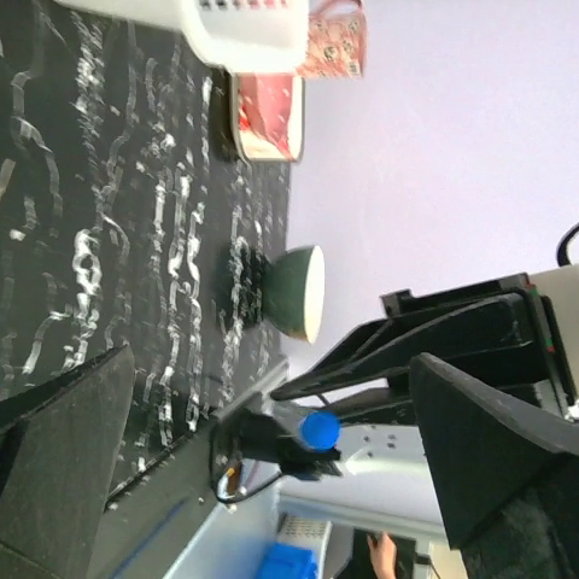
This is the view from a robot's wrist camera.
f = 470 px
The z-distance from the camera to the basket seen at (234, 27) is 41.8 cm.
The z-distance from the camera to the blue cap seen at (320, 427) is 16.7 cm.
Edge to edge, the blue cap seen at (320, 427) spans 1.4 cm.
